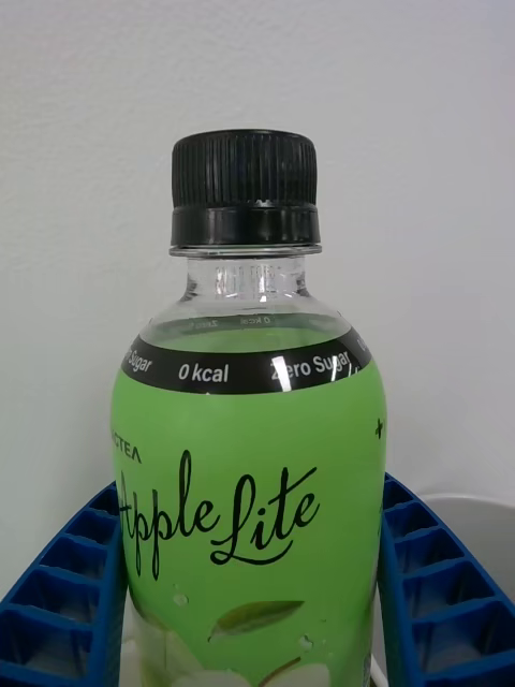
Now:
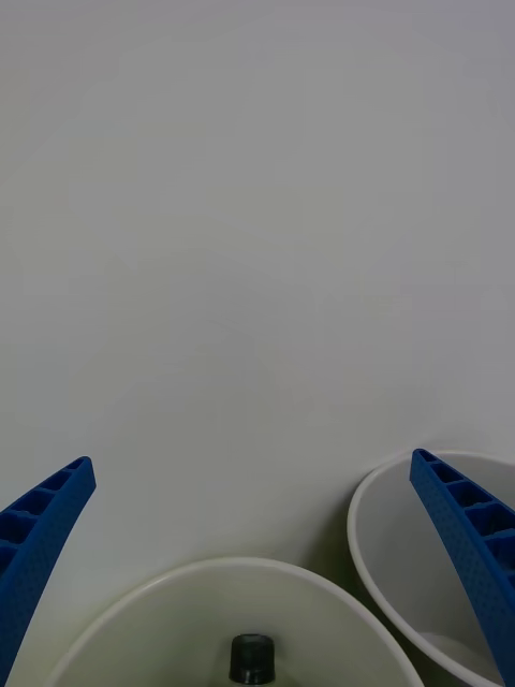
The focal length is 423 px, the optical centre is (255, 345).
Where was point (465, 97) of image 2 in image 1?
[476, 102]
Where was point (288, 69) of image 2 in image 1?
[282, 55]
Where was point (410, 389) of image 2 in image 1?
[414, 423]
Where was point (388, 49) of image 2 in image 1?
[394, 44]
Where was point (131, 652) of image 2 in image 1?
out of view
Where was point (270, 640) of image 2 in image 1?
out of view
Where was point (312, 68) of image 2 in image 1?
[310, 57]
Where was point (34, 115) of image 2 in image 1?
out of view
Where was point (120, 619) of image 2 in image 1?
out of view
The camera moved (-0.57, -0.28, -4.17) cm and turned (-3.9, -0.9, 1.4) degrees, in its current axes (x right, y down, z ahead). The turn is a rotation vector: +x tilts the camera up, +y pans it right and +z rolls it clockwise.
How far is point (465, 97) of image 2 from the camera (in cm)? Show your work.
Match in image 1: (476, 102)
Lens distortion: small
With the camera's turn undone = (476, 102) rotated by (3.9, 0.9, -1.4) degrees = (488, 54)
Disparity in y = 54 - 97 = -43 px
Pixels from centre = 54 - 345 = -291 px
Depth = (focal length · move down - pixels from centre · move ahead) / disparity = (423 · (-0.28) - (-291) · (-4.17)) / (-43) = (-118.44 - 1213.47) / (-43) = -1331.91 / (-43) = 31.0 cm
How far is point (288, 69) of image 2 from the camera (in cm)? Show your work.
Match in image 1: (282, 55)
Lens distortion: small
With the camera's turn undone = (282, 55) rotated by (3.9, 0.9, -1.4) degrees = (282, 9)
Disparity in y = 9 - 69 = -60 px
Pixels from centre = 9 - 345 = -336 px
Depth = (focal length · move down - pixels from centre · move ahead) / disparity = (423 · (-0.28) - (-336) · (-4.17)) / (-60) = (-118.44 - 1401.12) / (-60) = -1519.56 / (-60) = 25.3 cm
